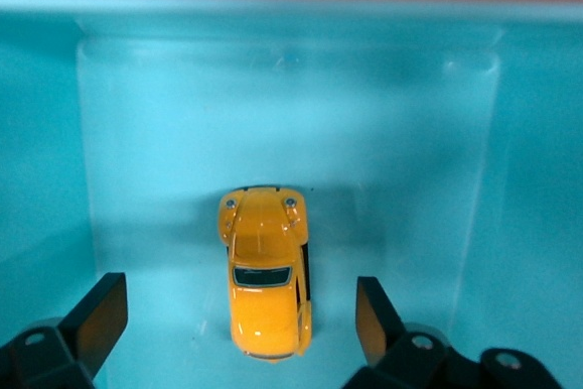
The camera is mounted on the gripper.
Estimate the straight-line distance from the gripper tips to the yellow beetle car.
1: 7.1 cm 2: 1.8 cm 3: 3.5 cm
3

